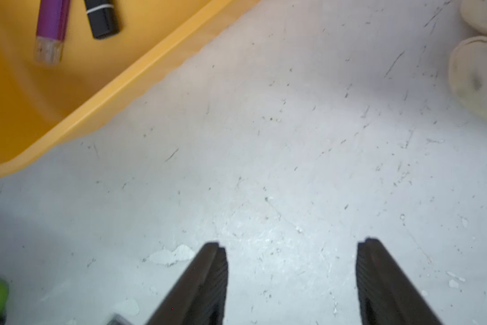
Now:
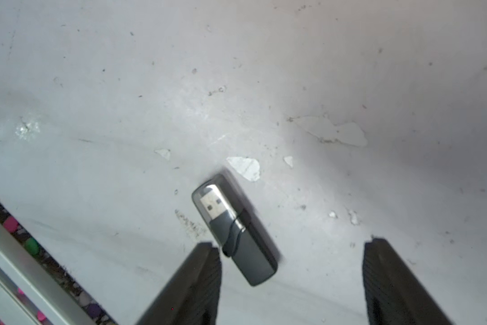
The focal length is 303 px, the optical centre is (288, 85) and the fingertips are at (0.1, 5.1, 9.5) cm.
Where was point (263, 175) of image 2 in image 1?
[142, 306]
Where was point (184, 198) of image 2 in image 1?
out of view
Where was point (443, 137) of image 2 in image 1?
[236, 230]
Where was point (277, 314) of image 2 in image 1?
out of view
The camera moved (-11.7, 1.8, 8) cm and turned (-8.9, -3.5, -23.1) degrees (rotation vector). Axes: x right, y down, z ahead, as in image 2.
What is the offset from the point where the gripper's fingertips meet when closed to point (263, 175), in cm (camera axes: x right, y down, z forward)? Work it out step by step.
In image 1: (142, 306)
Lens distortion: small
Without the rotation = (142, 306) rotated by (8.9, 3.5, 23.1) degrees = (116, 175)
Disparity in x = 116 − 263 = -147 px
Pixels from centre = 116 − 288 = -172 px
Depth = (focal length × move right − pixels from centre × move ahead) / disparity = (303 × (-11.7) − (-172) × 8) / (-147) = (-3545.1 − (-1376)) / (-147) = -2169.1 / (-147) = 14.8 cm
Right of the camera ≈ -1.2 cm
Down from the camera ≈ 4.1 cm
Offset = (right, down, depth) − fingertips = (-1.2, 4.1, 14.8) − (0.1, 5.1, 9.5) = (-1.3, -1.0, 5.3) cm
Would the fingertips close on that exact spot? no
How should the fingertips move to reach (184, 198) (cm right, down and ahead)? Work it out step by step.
In image 1: out of view, so can't triangulate
Estimated depth ≈ 16.2 cm
Right of the camera ≈ -5.6 cm
Down from the camera ≈ 5.7 cm
Offset = (right, down, depth) − fingertips = (-5.6, 5.7, 16.2) − (0.1, 5.1, 9.5) = (-5.7, 0.6, 6.7) cm
Would the fingertips close on that exact spot? no
